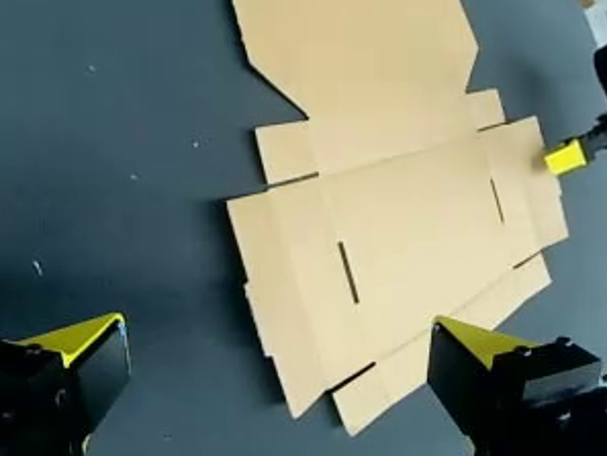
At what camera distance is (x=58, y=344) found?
0.09m

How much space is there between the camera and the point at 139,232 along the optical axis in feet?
0.73

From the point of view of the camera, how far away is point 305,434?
0.27m

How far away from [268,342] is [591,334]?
0.51 metres

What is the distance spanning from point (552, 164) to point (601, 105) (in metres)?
0.38

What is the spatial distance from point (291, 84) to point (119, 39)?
0.384 feet

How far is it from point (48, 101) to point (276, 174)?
0.476 ft

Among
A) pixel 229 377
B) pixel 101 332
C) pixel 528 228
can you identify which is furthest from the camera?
pixel 528 228

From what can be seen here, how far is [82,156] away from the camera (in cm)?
20.9

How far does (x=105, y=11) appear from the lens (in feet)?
0.71

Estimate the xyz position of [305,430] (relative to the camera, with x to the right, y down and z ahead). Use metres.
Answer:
(0.003, 0.136, 0.266)

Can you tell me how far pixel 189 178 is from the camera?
240 mm

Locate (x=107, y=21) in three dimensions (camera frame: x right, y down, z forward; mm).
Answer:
(-118, -121, 218)

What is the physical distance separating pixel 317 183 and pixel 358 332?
10.6 centimetres

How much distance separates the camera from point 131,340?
0.22 meters

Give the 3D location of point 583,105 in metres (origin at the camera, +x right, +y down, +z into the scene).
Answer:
(0.443, -0.175, 0.555)

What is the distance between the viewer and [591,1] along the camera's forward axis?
1323mm

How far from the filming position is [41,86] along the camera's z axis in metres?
0.20

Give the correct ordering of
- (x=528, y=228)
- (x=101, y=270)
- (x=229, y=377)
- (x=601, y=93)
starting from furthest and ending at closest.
(x=601, y=93), (x=528, y=228), (x=229, y=377), (x=101, y=270)

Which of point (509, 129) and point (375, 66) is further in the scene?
point (509, 129)

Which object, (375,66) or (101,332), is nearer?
(101,332)

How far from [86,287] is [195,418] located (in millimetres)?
97

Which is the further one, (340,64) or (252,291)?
(340,64)
